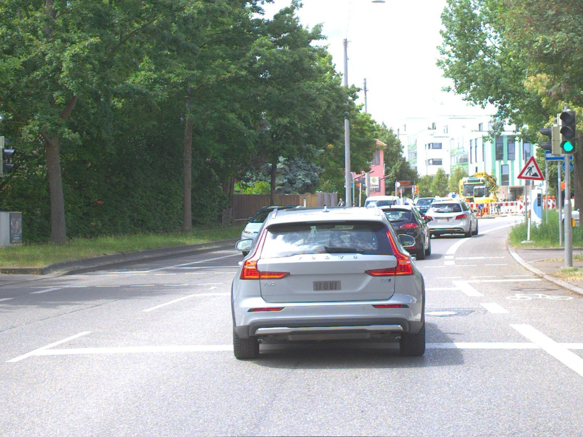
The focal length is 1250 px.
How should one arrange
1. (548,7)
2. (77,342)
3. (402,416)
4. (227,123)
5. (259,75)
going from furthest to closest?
(227,123), (259,75), (548,7), (77,342), (402,416)

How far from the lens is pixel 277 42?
144ft

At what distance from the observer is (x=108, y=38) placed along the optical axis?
30.6m

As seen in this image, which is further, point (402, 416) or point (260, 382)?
point (260, 382)

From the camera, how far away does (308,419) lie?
8.77 m

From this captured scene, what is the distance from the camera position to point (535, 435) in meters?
8.18

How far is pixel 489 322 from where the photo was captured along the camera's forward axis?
51.1 feet

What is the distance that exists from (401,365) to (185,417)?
10.3 ft

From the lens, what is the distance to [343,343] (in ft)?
37.5

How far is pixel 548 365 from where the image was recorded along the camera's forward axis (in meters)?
11.7

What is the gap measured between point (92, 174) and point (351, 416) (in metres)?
39.5

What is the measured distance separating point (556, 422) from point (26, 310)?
1239 centimetres

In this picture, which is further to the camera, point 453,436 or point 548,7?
point 548,7

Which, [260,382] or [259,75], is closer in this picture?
[260,382]

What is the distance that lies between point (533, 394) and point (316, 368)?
2390 millimetres

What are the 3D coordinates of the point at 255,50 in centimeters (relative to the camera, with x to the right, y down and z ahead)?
(-131, -606, 4541)

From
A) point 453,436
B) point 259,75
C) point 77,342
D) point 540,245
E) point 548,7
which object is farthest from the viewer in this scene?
point 259,75

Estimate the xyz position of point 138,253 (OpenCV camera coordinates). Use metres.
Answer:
(-4.37, 0.99, 35.72)

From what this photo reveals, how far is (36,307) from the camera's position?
20.6 metres

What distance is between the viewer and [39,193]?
44.3 metres

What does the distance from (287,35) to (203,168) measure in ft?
32.0

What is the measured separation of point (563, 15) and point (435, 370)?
11256mm

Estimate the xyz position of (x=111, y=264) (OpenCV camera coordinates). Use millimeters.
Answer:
(-4698, 1190, 32654)
